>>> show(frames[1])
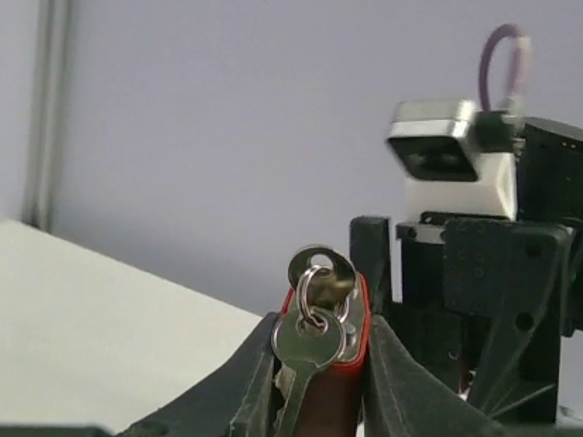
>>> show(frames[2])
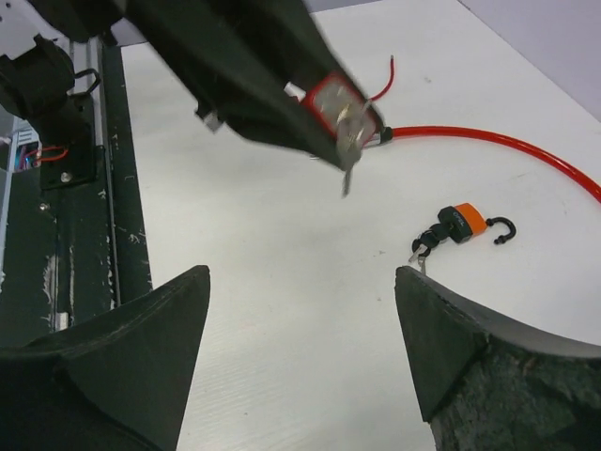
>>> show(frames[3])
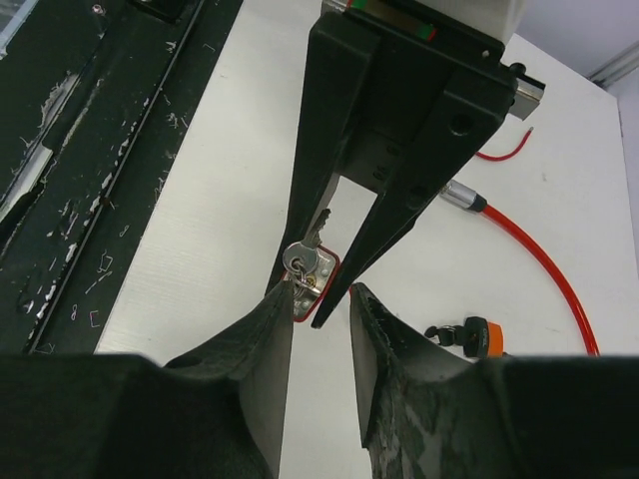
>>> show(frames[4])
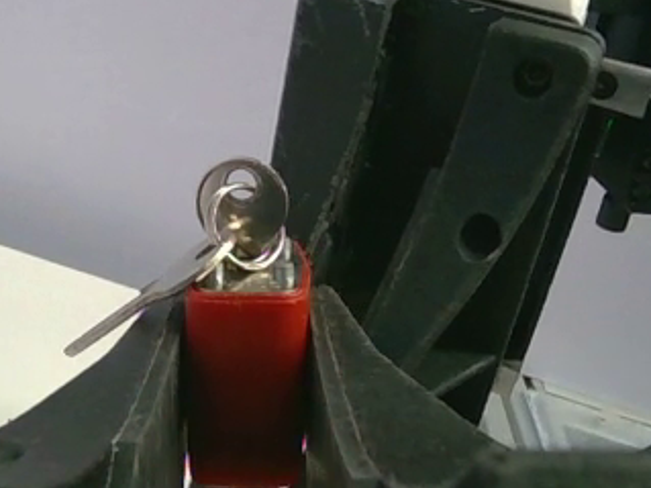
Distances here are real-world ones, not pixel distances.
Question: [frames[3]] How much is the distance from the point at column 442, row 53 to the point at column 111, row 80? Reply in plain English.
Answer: ~14.1 inches

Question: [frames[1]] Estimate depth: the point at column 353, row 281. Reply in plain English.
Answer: The camera is 4.8 inches from the point at column 353, row 281.

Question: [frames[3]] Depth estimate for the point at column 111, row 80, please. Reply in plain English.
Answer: About 14.5 inches from the camera.

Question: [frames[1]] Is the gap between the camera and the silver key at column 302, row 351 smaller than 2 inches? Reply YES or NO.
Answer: NO

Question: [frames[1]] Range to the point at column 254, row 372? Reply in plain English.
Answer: Estimated at 4.0 inches.

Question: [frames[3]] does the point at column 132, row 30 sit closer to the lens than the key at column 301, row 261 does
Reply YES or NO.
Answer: NO

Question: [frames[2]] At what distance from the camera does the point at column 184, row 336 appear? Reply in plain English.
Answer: Roughly 4.6 inches from the viewpoint.

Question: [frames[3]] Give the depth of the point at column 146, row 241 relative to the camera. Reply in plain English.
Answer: Approximately 13.4 inches.

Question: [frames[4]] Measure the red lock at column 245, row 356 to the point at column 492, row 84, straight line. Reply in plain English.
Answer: About 3.1 inches apart.

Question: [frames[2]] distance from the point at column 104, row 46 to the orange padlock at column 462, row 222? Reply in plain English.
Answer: approx 27.9 inches

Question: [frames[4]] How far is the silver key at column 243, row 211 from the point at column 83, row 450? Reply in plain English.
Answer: Around 2.1 inches, point to point.

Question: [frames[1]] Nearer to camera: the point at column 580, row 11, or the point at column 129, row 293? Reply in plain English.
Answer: It looks like the point at column 580, row 11 is nearer.

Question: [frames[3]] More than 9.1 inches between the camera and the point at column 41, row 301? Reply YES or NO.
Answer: YES

